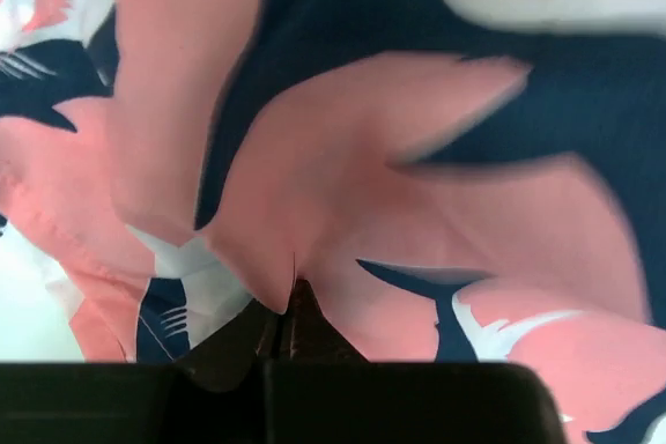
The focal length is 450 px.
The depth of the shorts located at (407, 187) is 12 cm.
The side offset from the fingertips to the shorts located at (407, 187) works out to 3 cm to the right.
